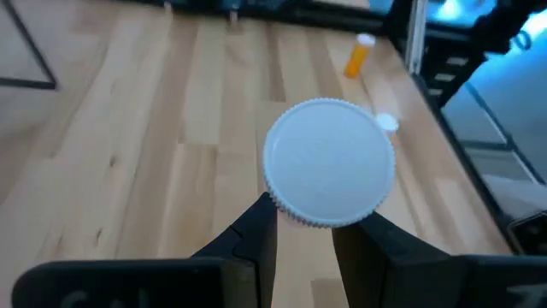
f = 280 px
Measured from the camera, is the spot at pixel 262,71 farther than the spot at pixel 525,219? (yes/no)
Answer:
Yes
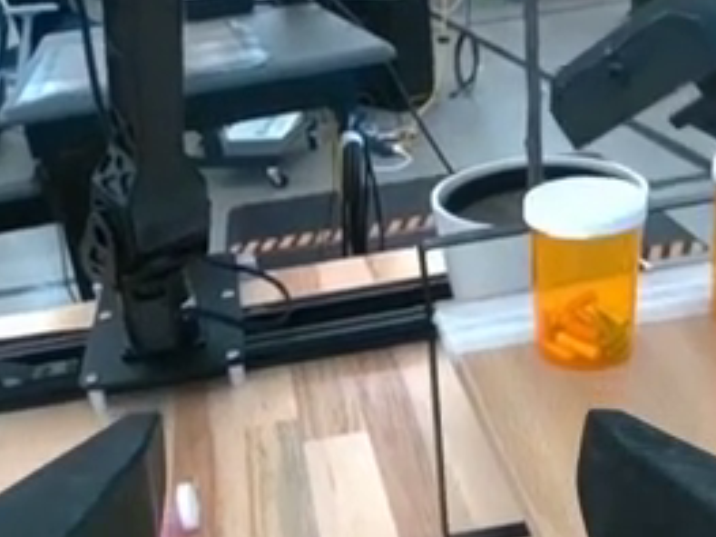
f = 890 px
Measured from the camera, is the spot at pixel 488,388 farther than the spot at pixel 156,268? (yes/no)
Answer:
No
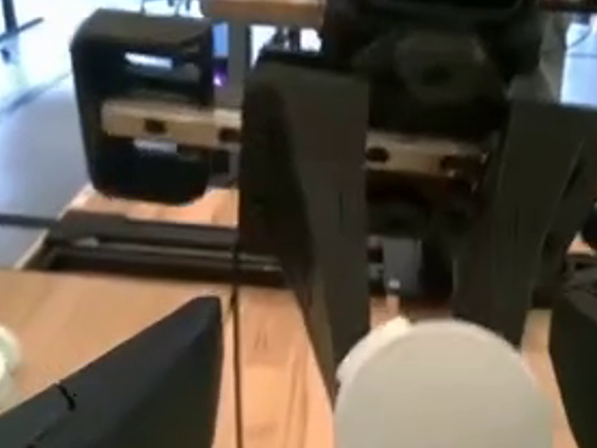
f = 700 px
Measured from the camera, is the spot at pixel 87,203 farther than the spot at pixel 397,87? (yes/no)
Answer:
Yes
